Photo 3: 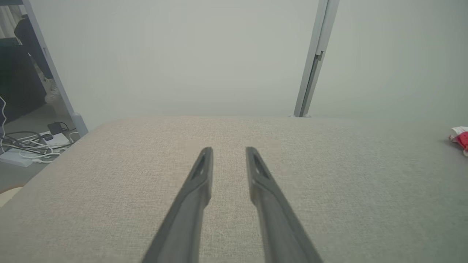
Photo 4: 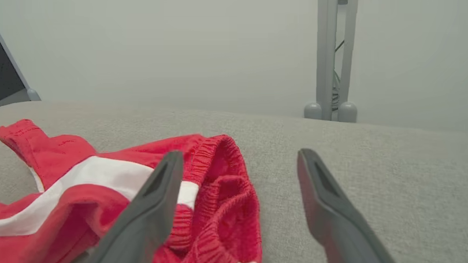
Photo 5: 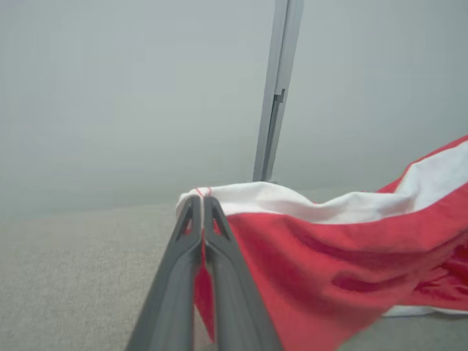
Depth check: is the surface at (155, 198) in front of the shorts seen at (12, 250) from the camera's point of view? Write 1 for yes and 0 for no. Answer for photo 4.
1
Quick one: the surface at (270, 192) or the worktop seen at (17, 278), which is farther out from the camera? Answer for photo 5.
worktop seen at (17, 278)
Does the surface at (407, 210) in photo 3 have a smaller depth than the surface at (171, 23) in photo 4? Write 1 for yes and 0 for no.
1
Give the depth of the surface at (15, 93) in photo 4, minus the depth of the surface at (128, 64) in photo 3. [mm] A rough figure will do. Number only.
905
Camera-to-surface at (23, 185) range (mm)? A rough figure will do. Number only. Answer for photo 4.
325
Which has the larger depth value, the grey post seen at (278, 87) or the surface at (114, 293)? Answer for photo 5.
grey post seen at (278, 87)
